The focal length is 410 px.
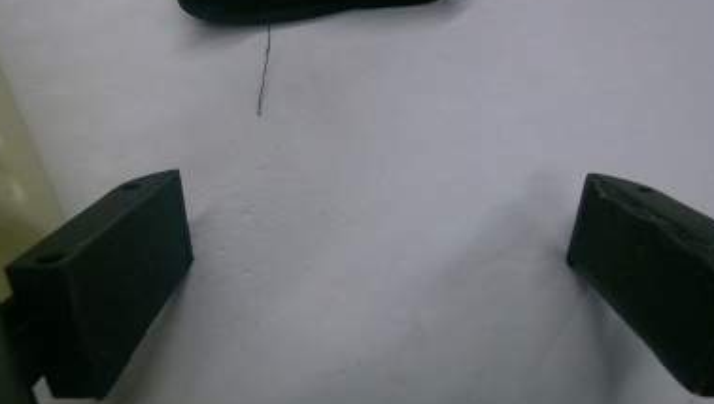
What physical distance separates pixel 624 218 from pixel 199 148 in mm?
99

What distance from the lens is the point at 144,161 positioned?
10.8 centimetres

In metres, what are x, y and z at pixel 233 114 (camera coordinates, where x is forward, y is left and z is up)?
(0.114, 0.035, 0.025)

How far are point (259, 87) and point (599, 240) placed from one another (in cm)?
9.4

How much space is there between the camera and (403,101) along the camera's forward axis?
118 millimetres

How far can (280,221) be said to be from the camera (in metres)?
0.102

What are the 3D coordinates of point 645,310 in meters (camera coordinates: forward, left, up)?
(0.070, -0.049, -0.019)

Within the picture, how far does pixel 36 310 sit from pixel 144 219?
21 millimetres

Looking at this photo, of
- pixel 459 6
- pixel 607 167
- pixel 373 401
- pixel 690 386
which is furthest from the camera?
pixel 459 6

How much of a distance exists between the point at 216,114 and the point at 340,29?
4.8 cm

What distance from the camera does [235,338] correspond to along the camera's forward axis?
0.090 metres

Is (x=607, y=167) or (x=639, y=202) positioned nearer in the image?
(x=639, y=202)

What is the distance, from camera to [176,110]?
11.4 cm

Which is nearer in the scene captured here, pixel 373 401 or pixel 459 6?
pixel 373 401

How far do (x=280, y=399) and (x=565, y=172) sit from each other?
90 mm

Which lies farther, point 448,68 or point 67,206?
point 448,68

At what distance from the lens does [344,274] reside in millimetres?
96

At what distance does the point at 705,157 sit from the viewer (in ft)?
0.371

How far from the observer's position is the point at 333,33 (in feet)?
0.418

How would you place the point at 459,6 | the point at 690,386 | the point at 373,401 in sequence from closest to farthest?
the point at 690,386 → the point at 373,401 → the point at 459,6

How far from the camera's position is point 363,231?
101mm

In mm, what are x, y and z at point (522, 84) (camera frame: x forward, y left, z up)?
(122, -49, 35)
